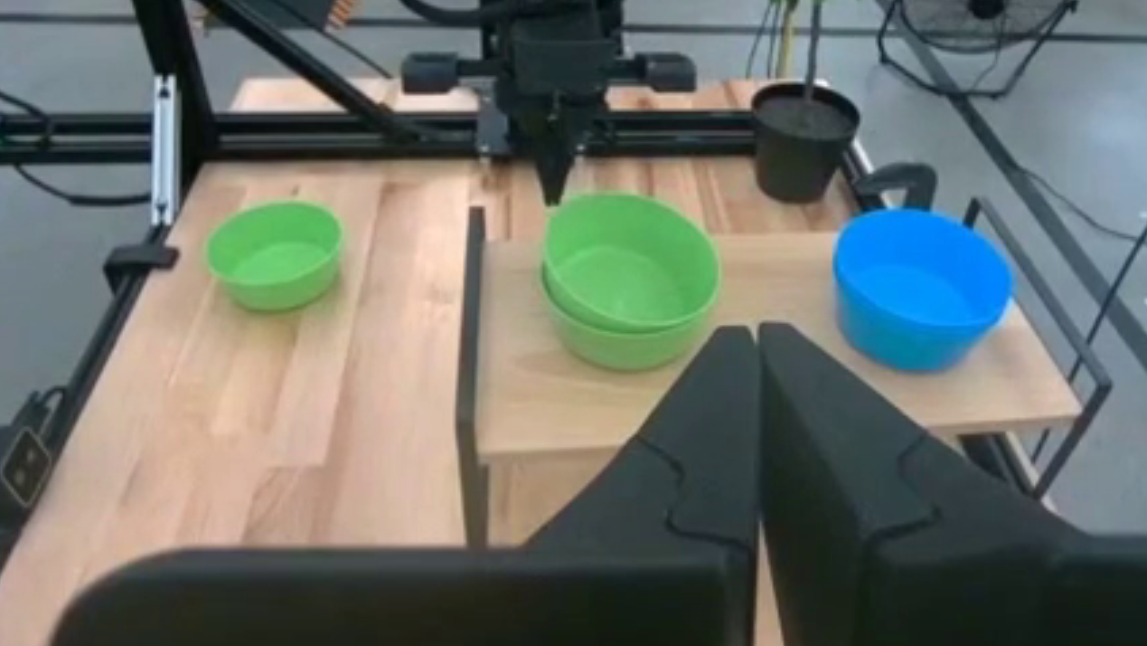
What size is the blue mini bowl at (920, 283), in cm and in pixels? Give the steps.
Actual size ≈ 11.8 cm
Edges: (833, 290), (1015, 290)
Size in pixels = 1015 - 833 = 182 px
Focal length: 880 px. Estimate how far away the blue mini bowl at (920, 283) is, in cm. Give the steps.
Depth = focal length * actual size / size in pixels = 880 * 11.8 / 182 = 57.1 cm
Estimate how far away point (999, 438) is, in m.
0.62
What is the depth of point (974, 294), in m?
0.60
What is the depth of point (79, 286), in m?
1.87
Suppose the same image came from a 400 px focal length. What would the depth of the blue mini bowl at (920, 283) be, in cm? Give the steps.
Depth = focal length * actual size / size in pixels = 400 * 11.8 / 182 = 25.9 cm
